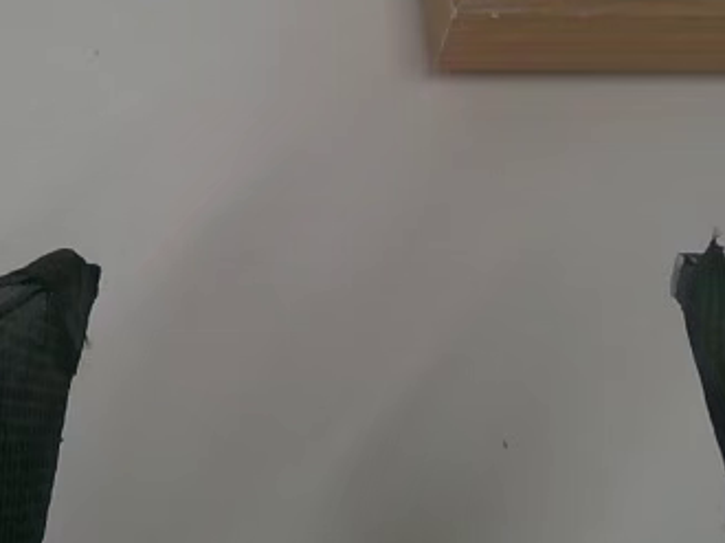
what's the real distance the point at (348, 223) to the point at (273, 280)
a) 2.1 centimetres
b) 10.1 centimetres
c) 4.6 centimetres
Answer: a
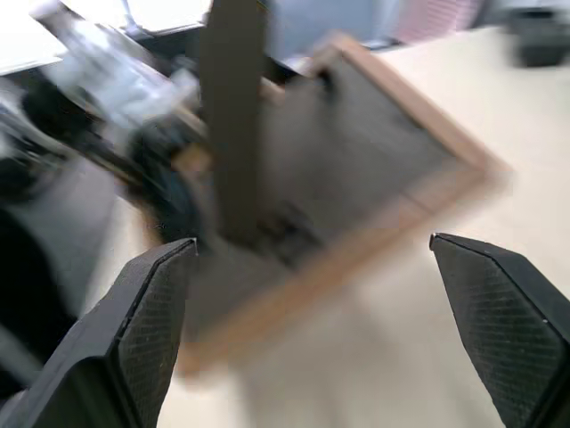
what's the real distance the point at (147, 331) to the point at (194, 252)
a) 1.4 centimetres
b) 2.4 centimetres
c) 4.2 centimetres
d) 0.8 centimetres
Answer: c
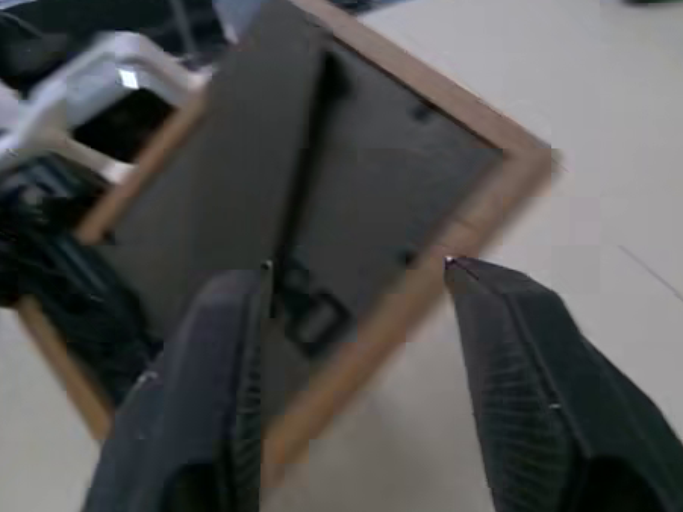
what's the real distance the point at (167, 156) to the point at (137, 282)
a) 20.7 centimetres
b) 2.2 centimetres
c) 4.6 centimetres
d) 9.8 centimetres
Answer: c
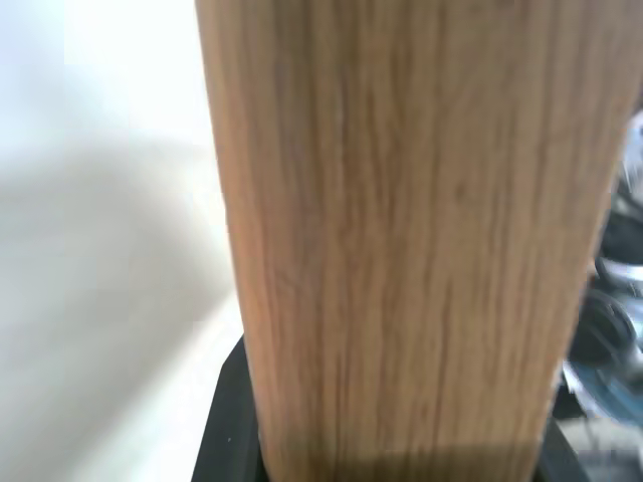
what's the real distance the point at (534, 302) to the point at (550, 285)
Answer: 0.3 centimetres
